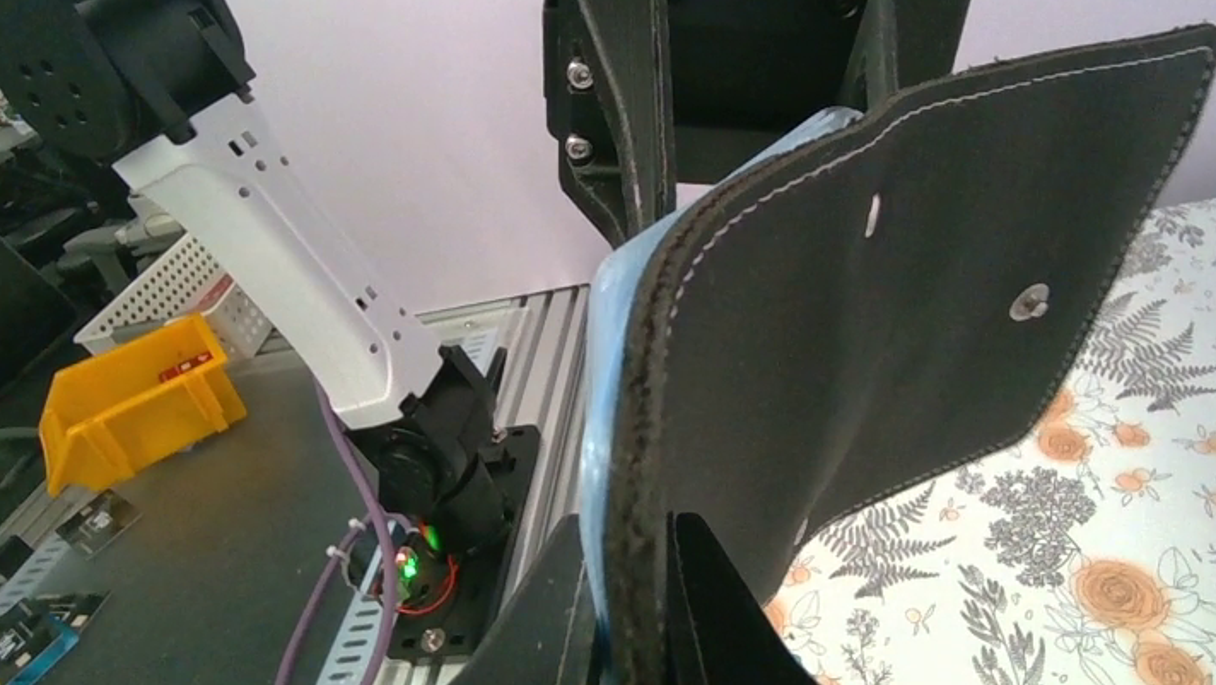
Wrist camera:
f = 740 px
The yellow bin has a width of 0.18 m.
